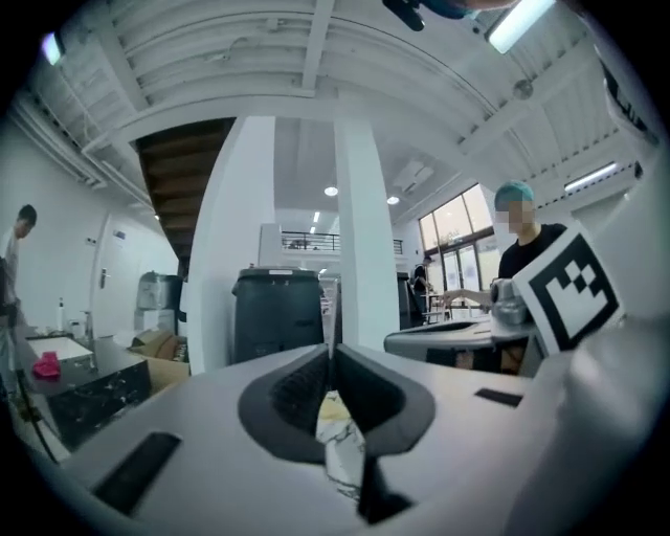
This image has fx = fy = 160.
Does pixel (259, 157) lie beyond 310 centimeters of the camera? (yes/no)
No

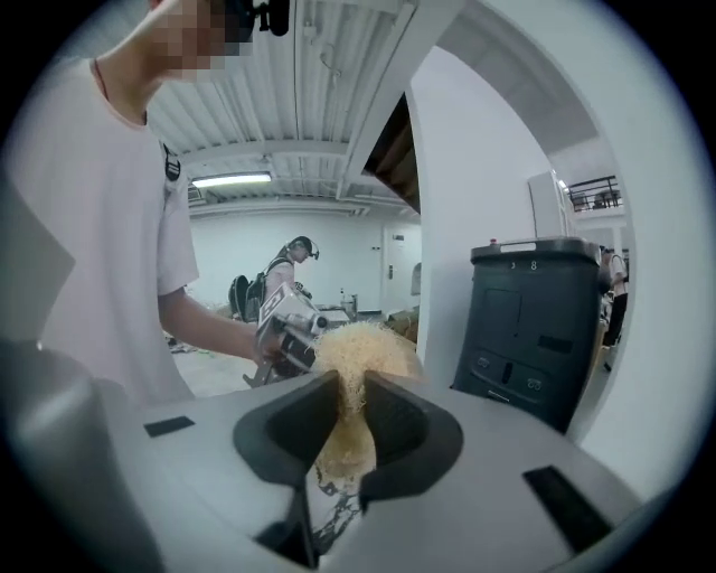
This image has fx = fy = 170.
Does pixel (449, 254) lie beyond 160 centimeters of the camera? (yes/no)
No

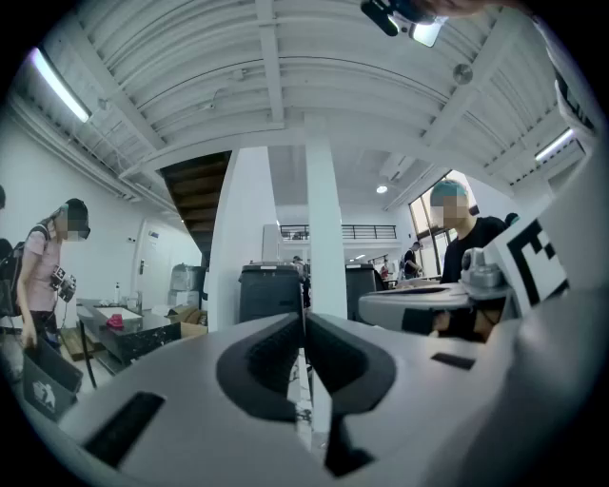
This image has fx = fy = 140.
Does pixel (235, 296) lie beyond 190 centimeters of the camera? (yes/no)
No

